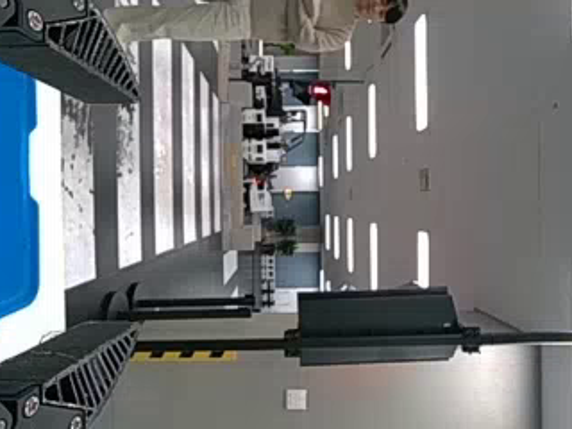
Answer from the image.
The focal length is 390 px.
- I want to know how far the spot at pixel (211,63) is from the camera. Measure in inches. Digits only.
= 231.3
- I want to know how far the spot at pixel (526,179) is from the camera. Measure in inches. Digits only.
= 98.7
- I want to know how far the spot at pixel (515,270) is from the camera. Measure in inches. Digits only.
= 103.5
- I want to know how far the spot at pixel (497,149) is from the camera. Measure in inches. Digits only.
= 111.5
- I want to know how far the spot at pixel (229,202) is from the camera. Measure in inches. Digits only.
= 269.0
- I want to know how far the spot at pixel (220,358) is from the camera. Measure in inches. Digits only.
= 91.6
